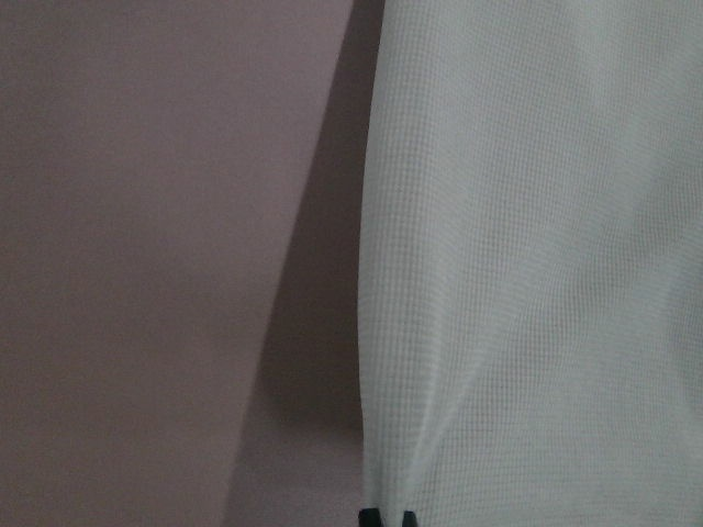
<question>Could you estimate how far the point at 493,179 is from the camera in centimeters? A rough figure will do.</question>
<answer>Around 22 cm.</answer>
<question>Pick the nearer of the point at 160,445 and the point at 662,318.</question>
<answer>The point at 160,445.</answer>
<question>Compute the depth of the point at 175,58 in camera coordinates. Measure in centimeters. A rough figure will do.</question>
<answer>Around 19 cm.</answer>
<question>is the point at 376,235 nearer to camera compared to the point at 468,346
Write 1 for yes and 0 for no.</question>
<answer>1</answer>
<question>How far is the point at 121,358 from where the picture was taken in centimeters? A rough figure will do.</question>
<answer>Around 18 cm.</answer>
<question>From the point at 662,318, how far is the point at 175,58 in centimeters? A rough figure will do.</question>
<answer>Around 24 cm.</answer>
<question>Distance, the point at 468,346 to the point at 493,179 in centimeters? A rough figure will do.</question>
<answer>Around 7 cm.</answer>
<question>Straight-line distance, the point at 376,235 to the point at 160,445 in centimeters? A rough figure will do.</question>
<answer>Around 11 cm.</answer>
